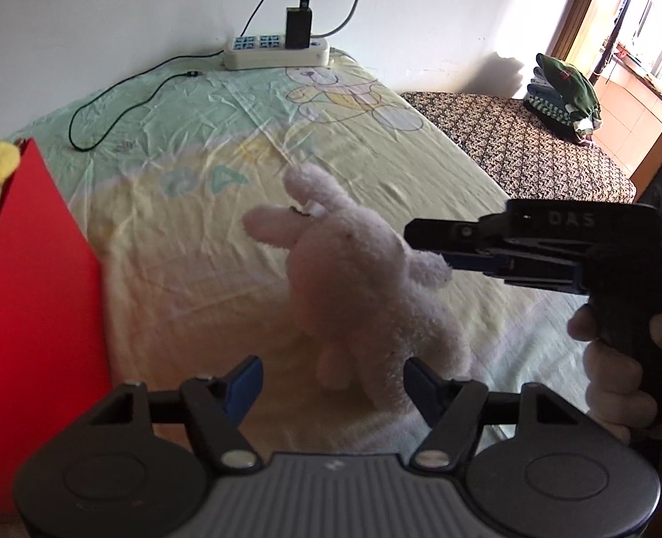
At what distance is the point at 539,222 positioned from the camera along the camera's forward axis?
11.4 cm

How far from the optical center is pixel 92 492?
0.124 ft

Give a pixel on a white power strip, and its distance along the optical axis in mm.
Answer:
(278, 54), 419 mm

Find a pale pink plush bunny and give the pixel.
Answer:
(362, 298)

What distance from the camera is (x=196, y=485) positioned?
47 millimetres

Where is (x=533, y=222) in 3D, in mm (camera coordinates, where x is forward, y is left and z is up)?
(115, -82, 20)

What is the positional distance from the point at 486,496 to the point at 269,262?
214mm

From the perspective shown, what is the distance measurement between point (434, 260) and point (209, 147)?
0.26 metres

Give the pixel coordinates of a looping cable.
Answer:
[107, 132]

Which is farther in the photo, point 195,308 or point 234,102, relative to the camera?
point 234,102

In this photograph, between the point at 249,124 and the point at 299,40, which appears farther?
the point at 299,40

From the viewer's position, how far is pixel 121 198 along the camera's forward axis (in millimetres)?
260

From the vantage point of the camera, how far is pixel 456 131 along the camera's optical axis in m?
0.63

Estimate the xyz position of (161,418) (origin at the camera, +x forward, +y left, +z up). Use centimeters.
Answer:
(8.5, 5.3, -4.5)

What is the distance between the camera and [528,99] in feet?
2.63

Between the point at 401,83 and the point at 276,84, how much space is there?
1.518 ft

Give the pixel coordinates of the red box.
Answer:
(38, 298)

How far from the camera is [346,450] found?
17.2cm

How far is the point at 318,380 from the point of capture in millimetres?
194

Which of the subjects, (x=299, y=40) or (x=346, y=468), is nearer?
(x=346, y=468)

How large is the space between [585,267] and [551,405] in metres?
0.10
